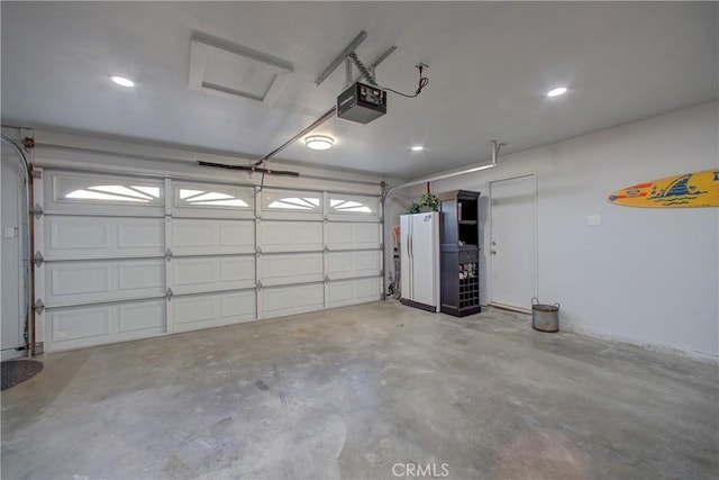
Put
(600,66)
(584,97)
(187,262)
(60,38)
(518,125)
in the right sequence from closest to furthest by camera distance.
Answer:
(60,38)
(600,66)
(584,97)
(518,125)
(187,262)

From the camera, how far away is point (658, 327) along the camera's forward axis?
3346mm

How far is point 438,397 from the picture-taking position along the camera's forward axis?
7.97 feet

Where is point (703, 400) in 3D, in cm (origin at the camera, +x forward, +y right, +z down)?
(232, 268, 125)

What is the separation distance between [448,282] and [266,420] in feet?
12.1

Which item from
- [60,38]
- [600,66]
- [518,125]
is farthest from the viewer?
[518,125]

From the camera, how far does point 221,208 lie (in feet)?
15.3

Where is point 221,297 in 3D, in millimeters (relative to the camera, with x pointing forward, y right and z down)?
(4617, -2136, 889)

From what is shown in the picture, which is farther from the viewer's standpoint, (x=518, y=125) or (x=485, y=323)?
(x=485, y=323)

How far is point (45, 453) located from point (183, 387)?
0.90 m

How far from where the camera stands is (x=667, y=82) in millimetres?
2609

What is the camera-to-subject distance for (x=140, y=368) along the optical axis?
3102 millimetres

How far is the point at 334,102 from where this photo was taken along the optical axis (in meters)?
2.87

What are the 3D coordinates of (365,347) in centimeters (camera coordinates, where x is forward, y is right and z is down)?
(356, 7, 129)

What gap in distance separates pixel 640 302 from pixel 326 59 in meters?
4.28

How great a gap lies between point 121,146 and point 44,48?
209 cm

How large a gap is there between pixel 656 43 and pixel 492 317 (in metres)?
3.76

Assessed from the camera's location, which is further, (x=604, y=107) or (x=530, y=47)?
(x=604, y=107)

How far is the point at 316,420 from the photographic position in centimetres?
215

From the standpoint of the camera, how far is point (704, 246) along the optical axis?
3.06 metres

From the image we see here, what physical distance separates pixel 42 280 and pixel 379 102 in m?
4.36

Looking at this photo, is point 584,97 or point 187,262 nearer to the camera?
point 584,97

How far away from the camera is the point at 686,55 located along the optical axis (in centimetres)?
222
